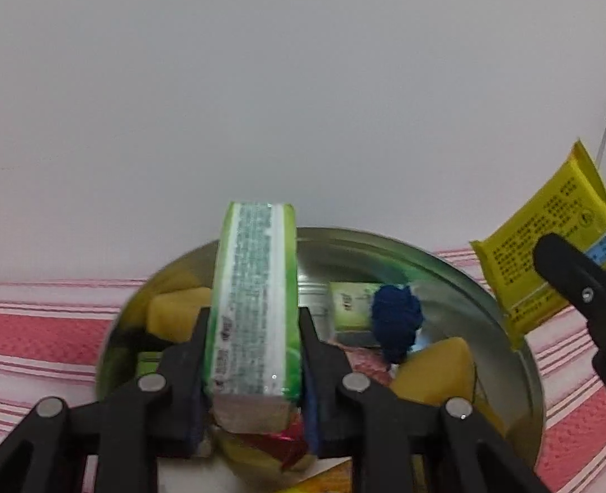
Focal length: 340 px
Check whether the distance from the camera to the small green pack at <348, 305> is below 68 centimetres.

yes

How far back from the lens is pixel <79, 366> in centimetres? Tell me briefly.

Around 22.8 centimetres.

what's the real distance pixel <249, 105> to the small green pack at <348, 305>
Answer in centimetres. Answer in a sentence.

The distance is about 18.6 centimetres.

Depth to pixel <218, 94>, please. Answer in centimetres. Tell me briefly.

25.4 centimetres, roughly.

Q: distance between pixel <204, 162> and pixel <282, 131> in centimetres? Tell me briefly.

Around 7.2 centimetres.

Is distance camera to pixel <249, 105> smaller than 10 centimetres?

no

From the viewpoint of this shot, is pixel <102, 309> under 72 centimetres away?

yes

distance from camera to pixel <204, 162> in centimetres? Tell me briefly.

Around 28.4 centimetres.

